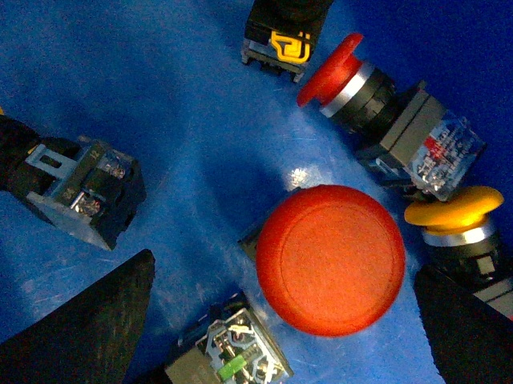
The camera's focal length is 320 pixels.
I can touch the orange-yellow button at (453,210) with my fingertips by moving 7.0 centimeters right, 0.1 centimeters up and 3.0 centimeters forward.
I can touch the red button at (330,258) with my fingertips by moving 0.9 centimeters right, 1.8 centimeters up and 1.8 centimeters back.
